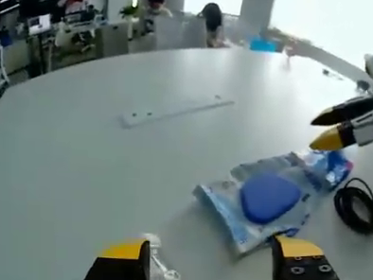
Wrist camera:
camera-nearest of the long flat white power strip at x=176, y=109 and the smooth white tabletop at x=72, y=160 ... the smooth white tabletop
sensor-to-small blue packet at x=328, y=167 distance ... 297 millimetres
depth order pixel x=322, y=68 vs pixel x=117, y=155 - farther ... pixel x=322, y=68
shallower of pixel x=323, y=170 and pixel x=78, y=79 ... pixel x=323, y=170
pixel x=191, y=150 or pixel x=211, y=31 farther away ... pixel x=211, y=31
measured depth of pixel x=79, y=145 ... 347 millimetres
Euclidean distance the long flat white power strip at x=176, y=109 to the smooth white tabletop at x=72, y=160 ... 258 millimetres
